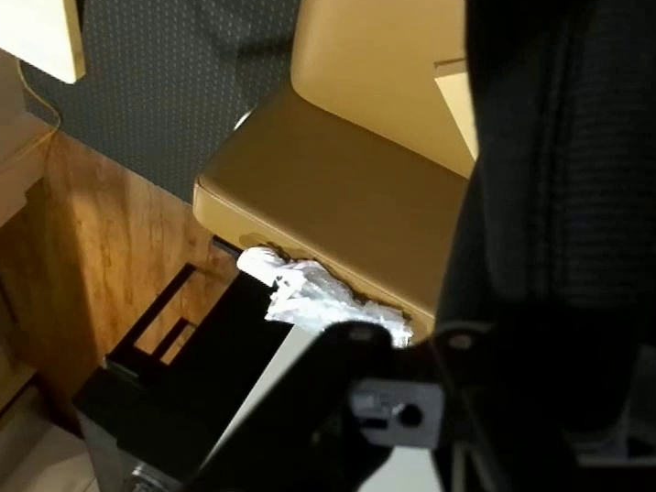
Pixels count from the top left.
Any idea how far the point at x=104, y=311 is from the point at x=73, y=453 in centimetres? Roughly is fine.
Answer:
218 centimeters
Looking at this photo, what's the depth of the point at x=14, y=467 in centimetres? Roughly is fine.
Answer:
520 centimeters
Please tell me whether the point at x=175, y=423 or the point at x=73, y=453 is farther from the camera.
Answer:
the point at x=73, y=453
What depth would a depth sensor at the camera report for the point at x=57, y=99 in centimetres? Roughly is fine.
Answer:
238 centimeters
